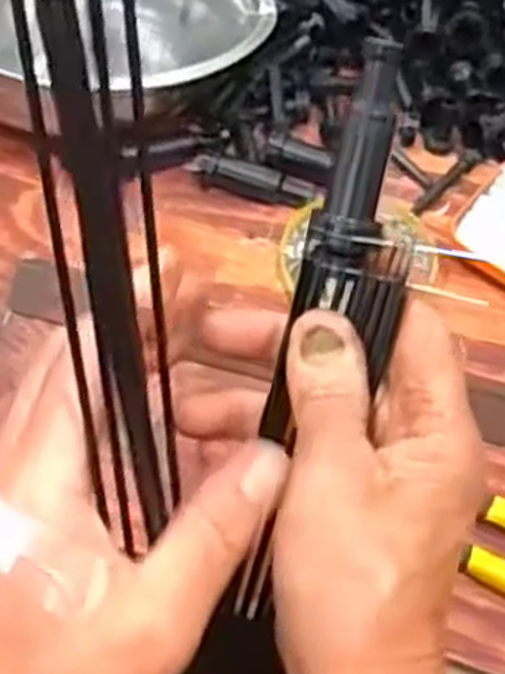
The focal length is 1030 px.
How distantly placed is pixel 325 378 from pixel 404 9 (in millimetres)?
376

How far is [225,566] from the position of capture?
290 millimetres

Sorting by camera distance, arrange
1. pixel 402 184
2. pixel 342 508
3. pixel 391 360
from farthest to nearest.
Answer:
pixel 402 184 > pixel 391 360 > pixel 342 508

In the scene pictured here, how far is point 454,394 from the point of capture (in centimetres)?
32.2

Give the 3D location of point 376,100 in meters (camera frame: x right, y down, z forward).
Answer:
(0.039, -0.075, 0.323)

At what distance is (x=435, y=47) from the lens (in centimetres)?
61.8

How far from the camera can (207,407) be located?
352 millimetres

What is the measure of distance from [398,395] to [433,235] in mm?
260

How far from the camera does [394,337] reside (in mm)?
337

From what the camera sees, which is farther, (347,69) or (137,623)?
(347,69)

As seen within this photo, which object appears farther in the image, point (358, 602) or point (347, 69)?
point (347, 69)

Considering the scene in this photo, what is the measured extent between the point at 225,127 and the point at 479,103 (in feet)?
0.506

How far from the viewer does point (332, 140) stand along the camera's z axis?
0.611 meters

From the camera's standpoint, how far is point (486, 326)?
1.797ft

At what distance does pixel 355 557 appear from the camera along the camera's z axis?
299mm

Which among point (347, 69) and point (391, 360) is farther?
point (347, 69)

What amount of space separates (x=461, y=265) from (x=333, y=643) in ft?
1.014

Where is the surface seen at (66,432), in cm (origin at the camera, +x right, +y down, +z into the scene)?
(-5.1, 2.6, 29.0)

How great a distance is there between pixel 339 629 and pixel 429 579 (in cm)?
3.0

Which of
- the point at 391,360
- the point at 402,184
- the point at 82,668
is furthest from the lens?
the point at 402,184

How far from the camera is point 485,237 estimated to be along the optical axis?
1.842 feet

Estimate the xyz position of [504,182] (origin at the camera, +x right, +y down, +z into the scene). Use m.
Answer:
(0.143, -0.087, 0.577)

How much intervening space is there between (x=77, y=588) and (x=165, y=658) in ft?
0.099
